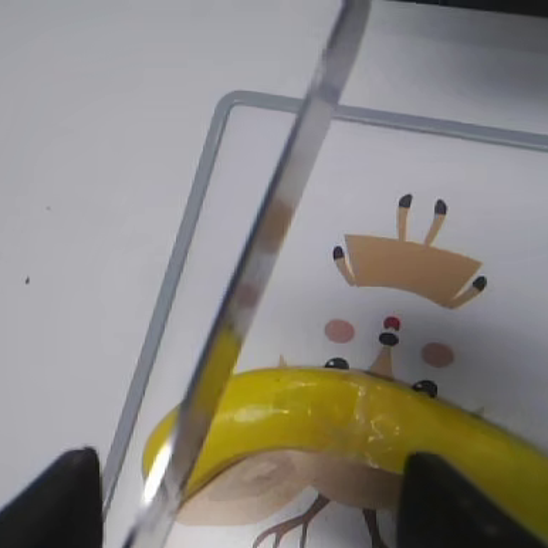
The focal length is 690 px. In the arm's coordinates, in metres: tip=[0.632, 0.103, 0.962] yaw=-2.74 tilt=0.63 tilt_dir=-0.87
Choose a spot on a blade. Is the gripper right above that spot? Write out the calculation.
Blade: pixel (263, 256)
Where the gripper would land: (333, 497)
Gap right in the image ≈ -0.028 m
Gap up in the image ≈ 0.103 m
Image right, in the arm's axes = (cos(yaw), sin(yaw)) = (cos(-2.74), sin(-2.74)) = (-0.920, -0.391)
Image up, in the arm's axes = (-sin(yaw), cos(yaw)) = (0.391, -0.920)
Move = gap right × image right + gap up × image up = -0.028 × (-0.920, -0.391) + 0.103 × (0.391, -0.920) = (0.066, -0.084) m
New position = tip + move = (0.632, 0.103) + (0.066, -0.084) = (0.698, 0.019) m
Length of the move = √(0.066² + (-0.084)²) = 0.107 m
Lined up (within 0.02 m)? 0.107 ≥ 0.02, so no
